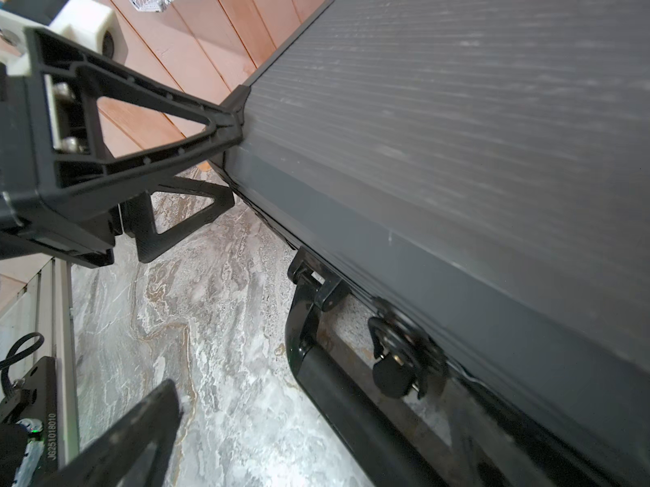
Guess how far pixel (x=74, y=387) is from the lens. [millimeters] Around 266 mm.
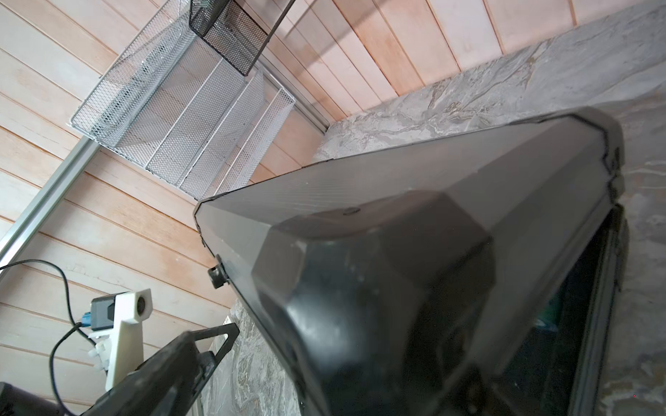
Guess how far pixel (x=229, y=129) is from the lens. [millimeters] Around 567 mm.
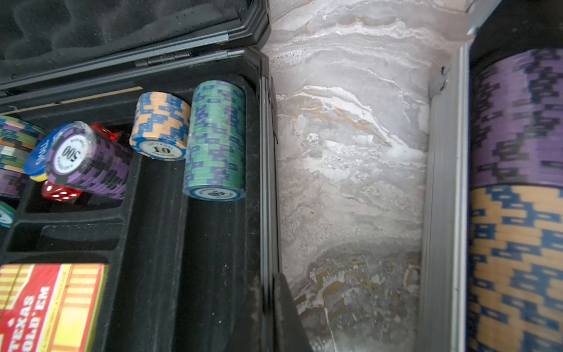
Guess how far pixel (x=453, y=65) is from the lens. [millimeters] Around 123 mm.
